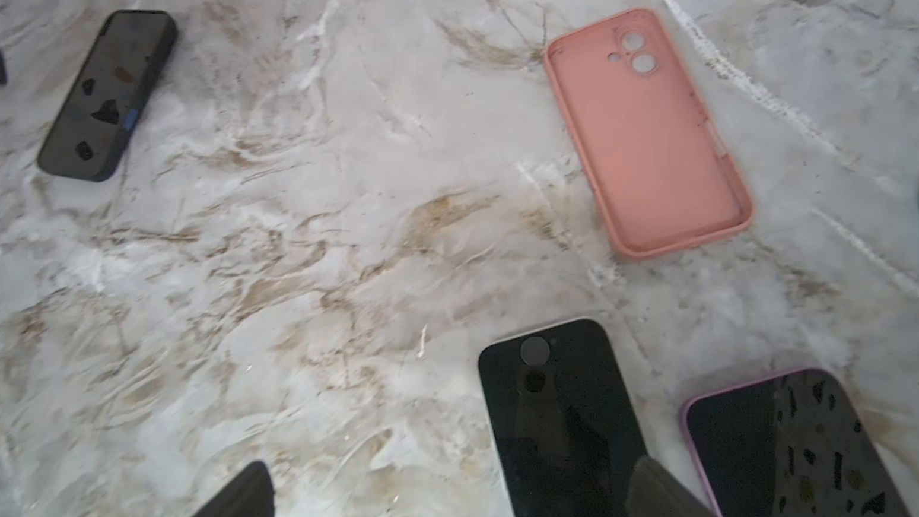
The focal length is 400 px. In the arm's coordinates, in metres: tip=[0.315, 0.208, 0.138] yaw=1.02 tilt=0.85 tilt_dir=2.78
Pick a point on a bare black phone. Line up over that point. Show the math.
Bare black phone: pixel (557, 442)
Spot straight below the gripper: (496, 445)
Gap right in the image ≈ 0.029 m
Gap up in the image ≈ 0.002 m
Image right, in the arm's axes = (cos(yaw), sin(yaw)) = (cos(1.02), sin(1.02)) = (0.523, 0.852)
Image up, in the arm's axes = (-sin(yaw), cos(yaw)) = (-0.852, 0.523)
Move = gap right × image right + gap up × image up = 0.029 × (0.523, 0.852) + 0.002 × (-0.852, 0.523) = (0.013, 0.026) m
Target = tip + move = (0.315, 0.208) + (0.013, 0.026) = (0.328, 0.234) m
Length of the move = √(0.013² + 0.026²) = 0.029 m
Already lined up (within 0.02 m)? 0.029 ≥ 0.02, so no
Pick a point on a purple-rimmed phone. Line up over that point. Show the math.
Purple-rimmed phone: pixel (804, 473)
Spot straight below the gripper: (496, 445)
Gap right in the image ≈ 0.132 m
Gap up in the image ≈ -0.009 m
Image right, in the arm's axes = (cos(yaw), sin(yaw)) = (cos(1.02), sin(1.02)) = (0.523, 0.852)
Image up, in the arm's axes = (-sin(yaw), cos(yaw)) = (-0.852, 0.523)
Move = gap right × image right + gap up × image up = 0.132 × (0.523, 0.852) + (-0.009) × (-0.852, 0.523) = (0.077, 0.108) m
Target = tip + move = (0.315, 0.208) + (0.077, 0.108) = (0.392, 0.316) m
Length of the move = √(0.077² + 0.108²) = 0.133 m
Already lined up (within 0.02 m)? 0.133 ≥ 0.02, so no
